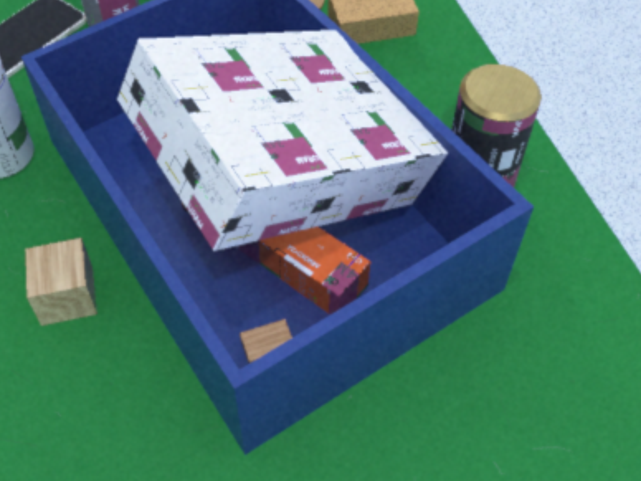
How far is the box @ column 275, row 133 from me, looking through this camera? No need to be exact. 59 cm from the camera.
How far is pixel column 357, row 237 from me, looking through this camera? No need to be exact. 75 cm from the camera.
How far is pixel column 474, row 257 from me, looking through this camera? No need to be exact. 63 cm from the camera.
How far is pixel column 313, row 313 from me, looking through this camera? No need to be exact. 71 cm from the camera.
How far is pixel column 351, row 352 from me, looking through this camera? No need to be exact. 62 cm from the camera.
